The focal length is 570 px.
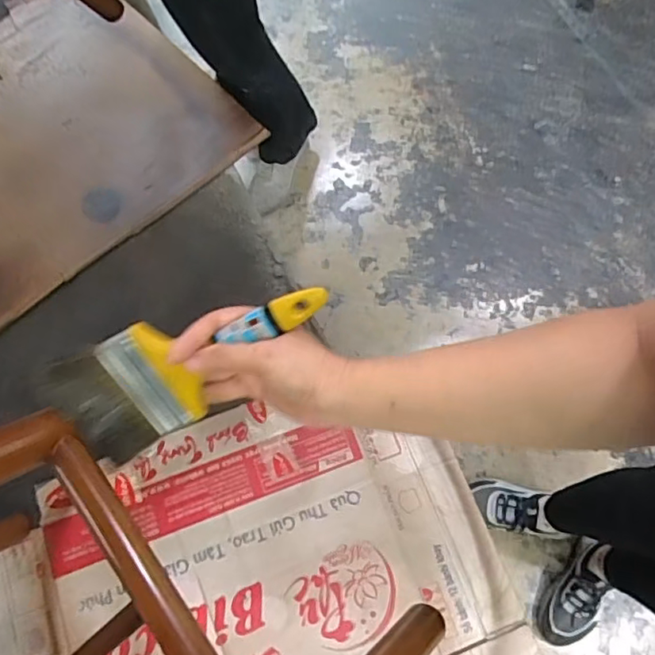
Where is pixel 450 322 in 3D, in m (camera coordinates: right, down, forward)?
(0.291, -0.012, 1.355)

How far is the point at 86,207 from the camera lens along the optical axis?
3.290ft

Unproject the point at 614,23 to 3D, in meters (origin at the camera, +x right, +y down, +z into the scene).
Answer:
(0.784, -0.832, 1.559)

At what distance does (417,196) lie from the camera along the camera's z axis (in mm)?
1463

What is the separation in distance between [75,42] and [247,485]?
0.896 metres

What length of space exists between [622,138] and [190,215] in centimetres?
115.0

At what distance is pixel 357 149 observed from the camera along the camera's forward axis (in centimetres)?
150.5

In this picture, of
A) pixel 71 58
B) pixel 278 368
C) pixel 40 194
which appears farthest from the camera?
pixel 71 58

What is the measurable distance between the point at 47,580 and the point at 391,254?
984mm

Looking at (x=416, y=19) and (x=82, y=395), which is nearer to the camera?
(x=82, y=395)

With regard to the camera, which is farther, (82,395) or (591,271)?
(591,271)

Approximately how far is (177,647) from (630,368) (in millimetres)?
371

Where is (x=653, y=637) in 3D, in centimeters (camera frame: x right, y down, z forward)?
(66.0, 62.8, 115.5)

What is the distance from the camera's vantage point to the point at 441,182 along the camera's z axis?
1471 mm

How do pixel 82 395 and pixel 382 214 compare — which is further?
pixel 382 214

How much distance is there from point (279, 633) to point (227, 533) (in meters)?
0.156

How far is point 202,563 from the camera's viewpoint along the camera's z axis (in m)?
0.838

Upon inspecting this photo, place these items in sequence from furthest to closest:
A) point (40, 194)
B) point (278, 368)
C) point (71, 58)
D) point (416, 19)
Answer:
point (416, 19)
point (71, 58)
point (40, 194)
point (278, 368)

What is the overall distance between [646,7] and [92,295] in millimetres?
1616

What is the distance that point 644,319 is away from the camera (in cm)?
37.3

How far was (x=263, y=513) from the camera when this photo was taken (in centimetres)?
85.6

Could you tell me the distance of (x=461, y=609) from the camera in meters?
0.817

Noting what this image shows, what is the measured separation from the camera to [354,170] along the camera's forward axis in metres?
1.490
